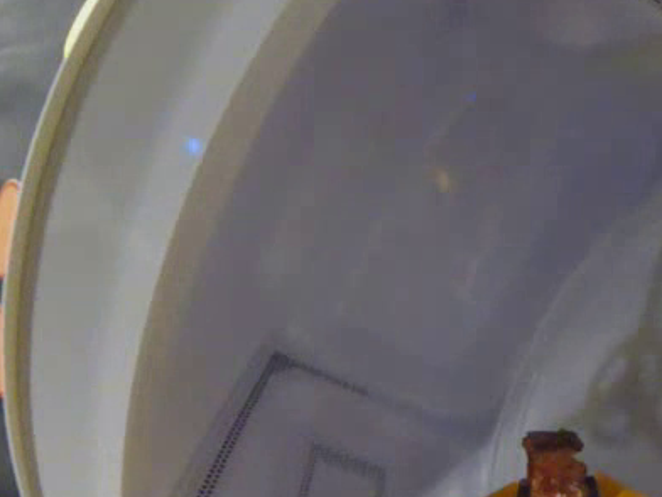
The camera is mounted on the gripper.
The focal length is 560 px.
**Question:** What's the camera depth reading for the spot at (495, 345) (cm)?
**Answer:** Roughly 38.1 cm from the viewpoint.

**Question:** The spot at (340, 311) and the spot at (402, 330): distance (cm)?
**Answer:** 5.0 cm

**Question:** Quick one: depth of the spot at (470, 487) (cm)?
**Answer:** Roughly 28.5 cm.

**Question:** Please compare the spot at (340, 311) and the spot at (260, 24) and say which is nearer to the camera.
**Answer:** The nearer one is the spot at (260, 24).

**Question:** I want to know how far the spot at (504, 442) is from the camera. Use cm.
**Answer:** Its depth is about 29.3 cm.

